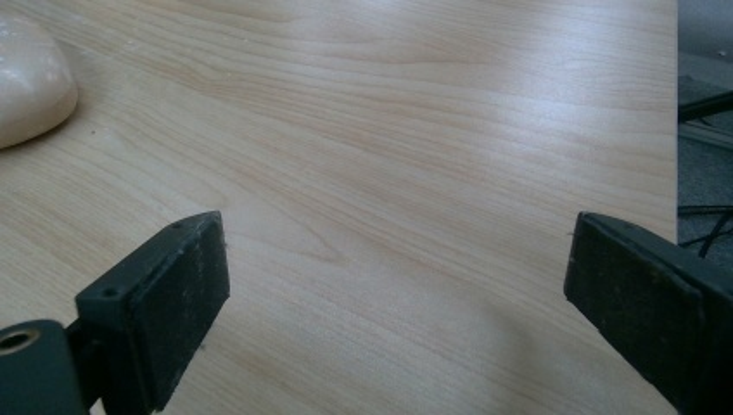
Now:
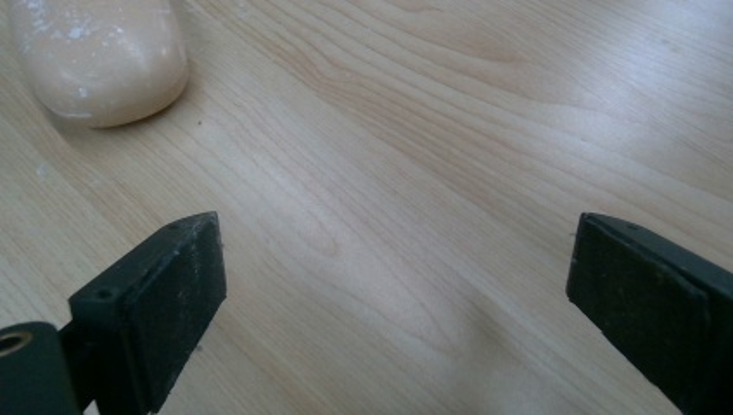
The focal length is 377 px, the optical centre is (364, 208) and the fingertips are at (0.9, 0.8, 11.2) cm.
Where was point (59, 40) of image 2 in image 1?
out of view
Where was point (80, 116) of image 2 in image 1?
out of view
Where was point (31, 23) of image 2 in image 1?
out of view
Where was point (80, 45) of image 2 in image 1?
out of view
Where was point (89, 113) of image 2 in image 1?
out of view
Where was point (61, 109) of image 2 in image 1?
out of view
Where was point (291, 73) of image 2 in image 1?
[177, 82]
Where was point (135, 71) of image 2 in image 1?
[17, 89]
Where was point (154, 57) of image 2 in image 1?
[37, 78]
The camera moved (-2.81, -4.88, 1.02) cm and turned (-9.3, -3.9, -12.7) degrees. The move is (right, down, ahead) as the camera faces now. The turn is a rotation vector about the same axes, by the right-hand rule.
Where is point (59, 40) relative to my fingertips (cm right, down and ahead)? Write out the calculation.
Match in image 1: out of view, so can't triangulate
Depth ≈ 13.1 cm
Right of the camera = (x - centre x) × depth / focal length = (59 - 364) × 13.1 / 377 = -10.6 cm
Down from the camera = (y - centre y) × depth / focal length = (40 - 208) × 13.1 / 377 = -5.8 cm
Offset = (right, down, depth) - fingertips = (-10.6, -5.8, 13.1) - (0.9, 0.8, 11.2) = (-11.5, -6.6, 1.9) cm
Would closing now pinch that exact spot? no
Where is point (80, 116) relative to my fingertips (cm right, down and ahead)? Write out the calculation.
Match in image 1: out of view, so can't triangulate
Depth ≈ 13.2 cm
Right of the camera ≈ -10.1 cm
Down from the camera ≈ -3.3 cm
Offset = (right, down, depth) - fingertips = (-10.1, -3.3, 13.2) - (0.9, 0.8, 11.2) = (-11.0, -4.1, 2.0) cm
Would closing now pinch that exact spot? no
